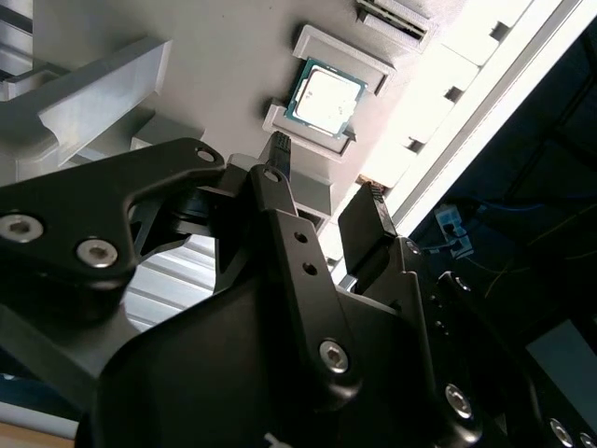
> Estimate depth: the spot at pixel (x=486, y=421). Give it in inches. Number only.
3.1
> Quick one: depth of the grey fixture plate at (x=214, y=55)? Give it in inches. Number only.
8.5
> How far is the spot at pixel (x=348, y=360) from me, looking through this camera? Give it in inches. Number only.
2.7
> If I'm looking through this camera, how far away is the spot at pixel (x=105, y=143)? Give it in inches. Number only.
9.9
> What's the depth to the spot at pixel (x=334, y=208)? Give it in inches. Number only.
11.0
